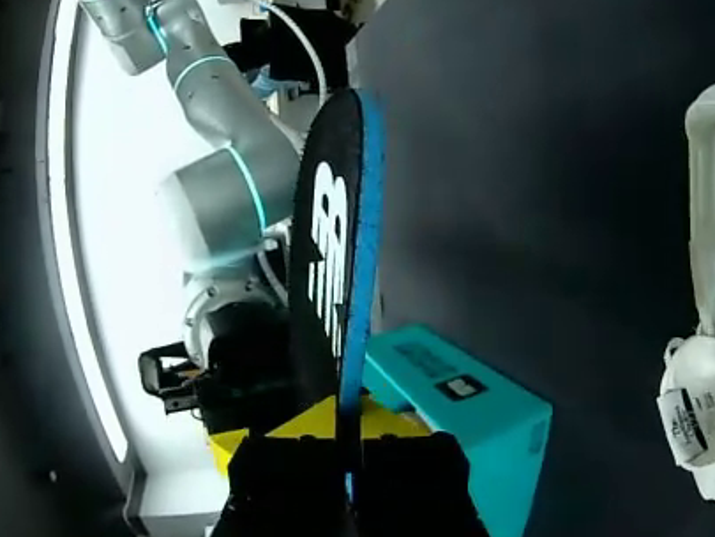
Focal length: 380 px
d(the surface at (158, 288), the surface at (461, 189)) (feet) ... 9
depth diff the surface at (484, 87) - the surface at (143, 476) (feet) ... -8
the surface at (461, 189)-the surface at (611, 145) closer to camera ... surface at (611, 145)
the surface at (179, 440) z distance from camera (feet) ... 10
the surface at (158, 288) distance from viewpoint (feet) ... 9
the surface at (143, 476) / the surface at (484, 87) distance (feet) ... 14
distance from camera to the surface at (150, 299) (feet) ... 9
